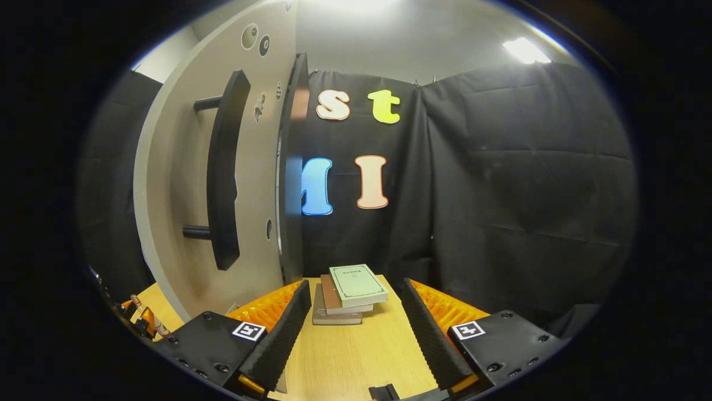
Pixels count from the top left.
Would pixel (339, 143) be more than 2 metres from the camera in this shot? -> No
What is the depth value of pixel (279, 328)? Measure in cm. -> Roughly 7.0 centimetres
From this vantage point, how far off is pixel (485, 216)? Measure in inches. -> Roughly 26.1 inches
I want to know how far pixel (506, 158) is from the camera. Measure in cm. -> Roughly 56.7 centimetres
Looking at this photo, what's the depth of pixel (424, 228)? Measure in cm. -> Roughly 91.8 centimetres
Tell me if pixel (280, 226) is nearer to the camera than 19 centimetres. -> No
